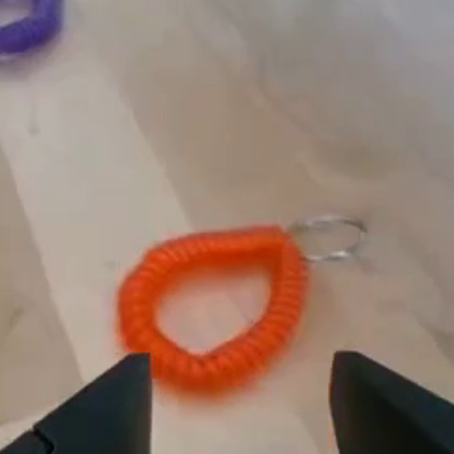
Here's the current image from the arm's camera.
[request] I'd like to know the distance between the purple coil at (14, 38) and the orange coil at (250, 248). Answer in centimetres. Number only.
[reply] 13.5
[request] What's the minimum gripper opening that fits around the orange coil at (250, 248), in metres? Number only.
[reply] 0.050
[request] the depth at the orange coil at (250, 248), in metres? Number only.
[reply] 0.179
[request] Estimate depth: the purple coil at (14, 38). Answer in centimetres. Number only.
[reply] 23.8
